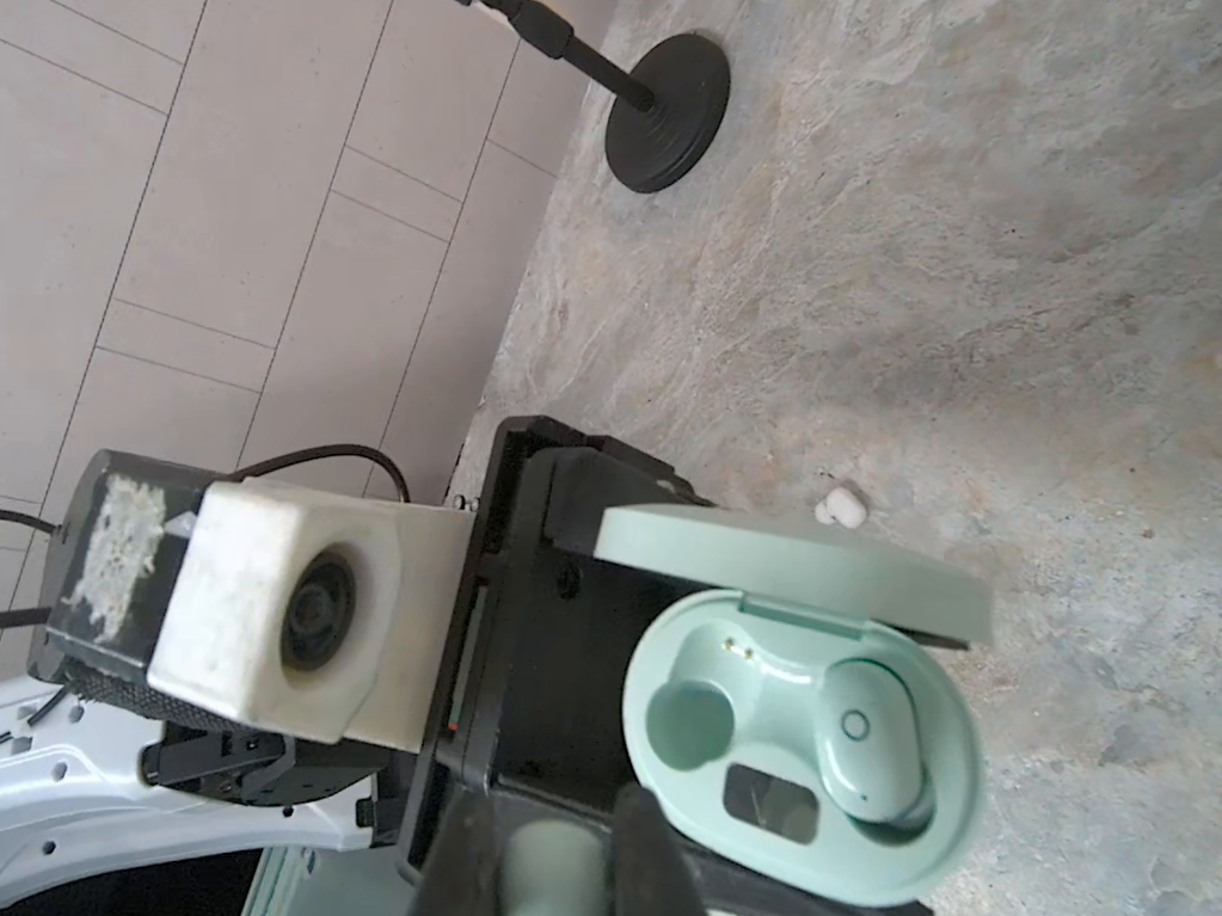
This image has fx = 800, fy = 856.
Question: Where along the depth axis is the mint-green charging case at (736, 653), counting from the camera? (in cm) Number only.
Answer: 12.4

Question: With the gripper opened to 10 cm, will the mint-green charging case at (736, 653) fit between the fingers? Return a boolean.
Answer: true

